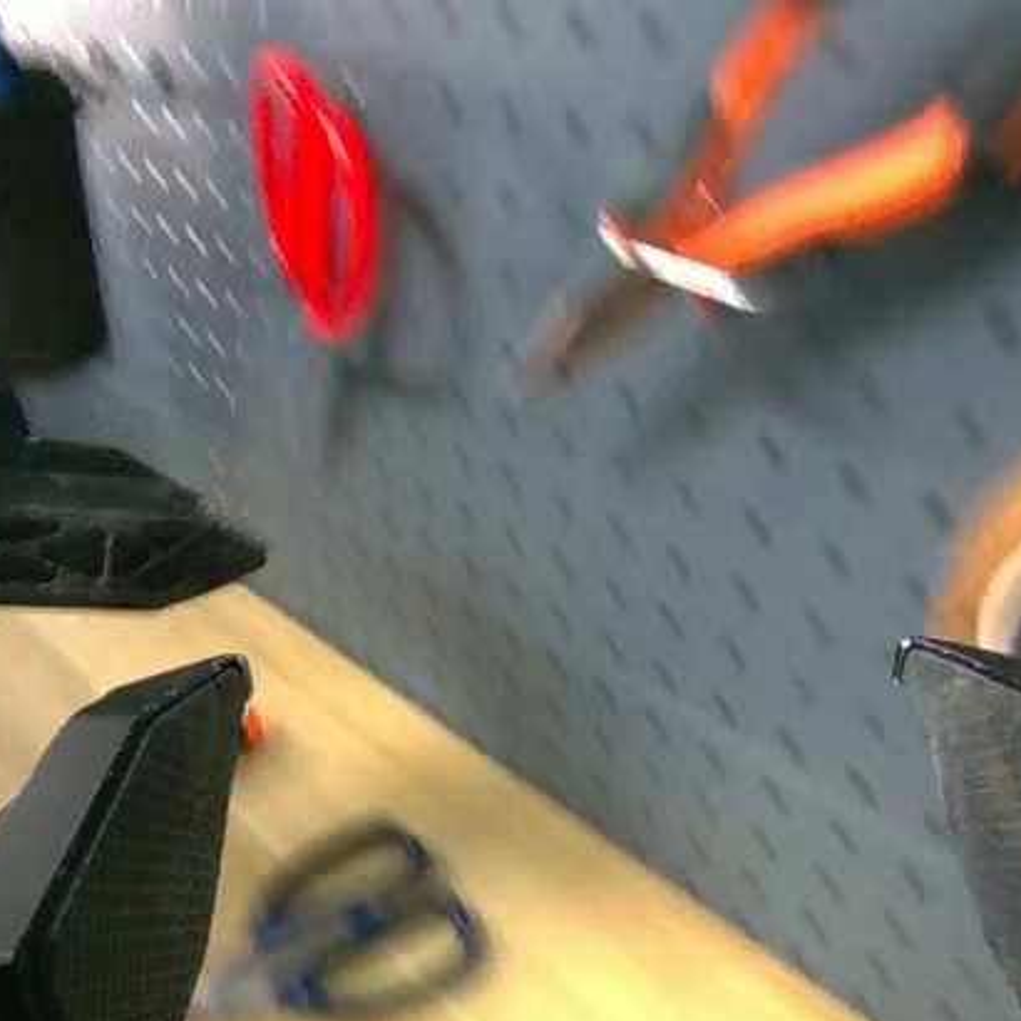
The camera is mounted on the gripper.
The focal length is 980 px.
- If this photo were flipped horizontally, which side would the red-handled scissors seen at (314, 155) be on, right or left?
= right
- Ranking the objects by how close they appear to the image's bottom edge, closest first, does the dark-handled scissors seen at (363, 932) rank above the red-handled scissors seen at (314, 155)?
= yes
